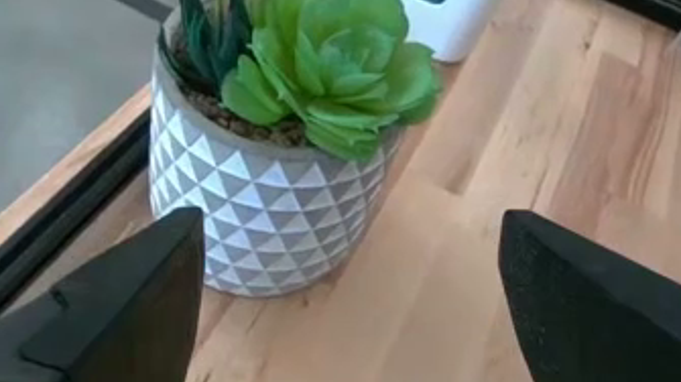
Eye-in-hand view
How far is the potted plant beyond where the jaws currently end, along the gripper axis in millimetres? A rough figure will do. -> 171
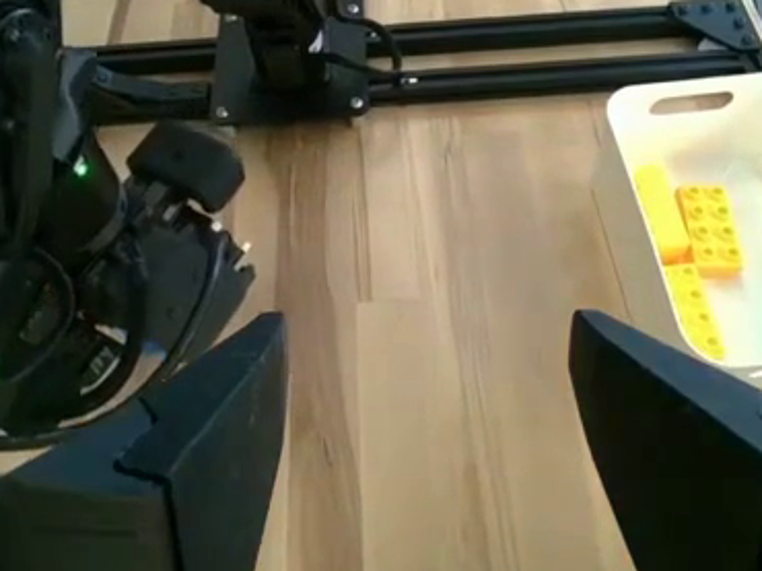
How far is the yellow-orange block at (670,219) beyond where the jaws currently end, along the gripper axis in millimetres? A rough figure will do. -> 323
